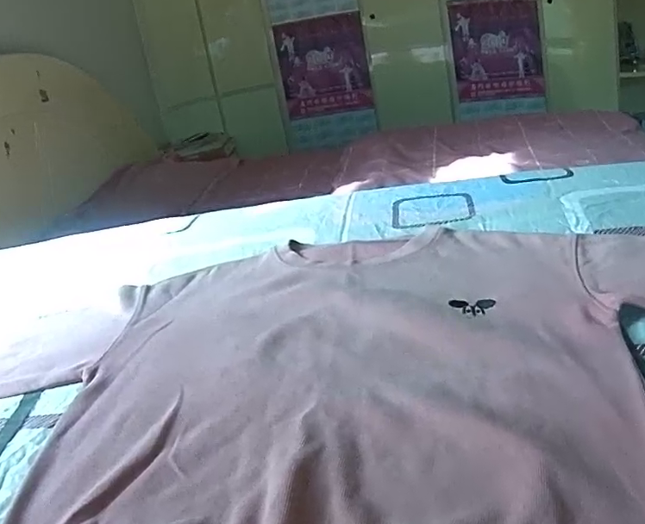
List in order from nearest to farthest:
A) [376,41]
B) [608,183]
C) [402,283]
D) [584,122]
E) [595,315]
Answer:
[595,315] < [402,283] < [608,183] < [584,122] < [376,41]

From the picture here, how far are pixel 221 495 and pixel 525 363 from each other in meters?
0.259

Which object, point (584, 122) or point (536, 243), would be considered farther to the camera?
point (584, 122)

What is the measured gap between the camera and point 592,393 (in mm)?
440

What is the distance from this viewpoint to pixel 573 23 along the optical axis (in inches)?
100.13

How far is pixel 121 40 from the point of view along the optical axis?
2631 millimetres

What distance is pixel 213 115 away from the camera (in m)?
2.949

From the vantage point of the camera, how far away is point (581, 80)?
8.669ft

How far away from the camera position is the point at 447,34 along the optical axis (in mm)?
2646

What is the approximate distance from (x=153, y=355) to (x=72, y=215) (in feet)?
5.175

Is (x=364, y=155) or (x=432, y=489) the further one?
(x=364, y=155)

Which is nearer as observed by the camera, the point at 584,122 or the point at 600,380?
the point at 600,380

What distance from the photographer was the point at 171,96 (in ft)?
9.627

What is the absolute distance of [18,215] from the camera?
1802 millimetres

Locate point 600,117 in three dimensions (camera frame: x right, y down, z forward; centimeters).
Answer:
(93.8, -53.5, 206.0)

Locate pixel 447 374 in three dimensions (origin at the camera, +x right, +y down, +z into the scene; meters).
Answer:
(0.101, 0.090, 0.506)

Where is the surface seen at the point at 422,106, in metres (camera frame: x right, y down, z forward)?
(0.426, -0.700, 2.788)

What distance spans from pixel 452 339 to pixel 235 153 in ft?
8.367

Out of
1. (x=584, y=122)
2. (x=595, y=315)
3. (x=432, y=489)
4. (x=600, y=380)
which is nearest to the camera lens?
(x=432, y=489)

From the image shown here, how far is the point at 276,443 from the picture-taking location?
18.37 inches

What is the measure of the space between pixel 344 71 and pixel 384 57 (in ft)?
0.606

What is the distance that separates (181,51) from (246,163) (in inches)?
32.48

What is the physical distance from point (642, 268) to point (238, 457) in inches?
17.24
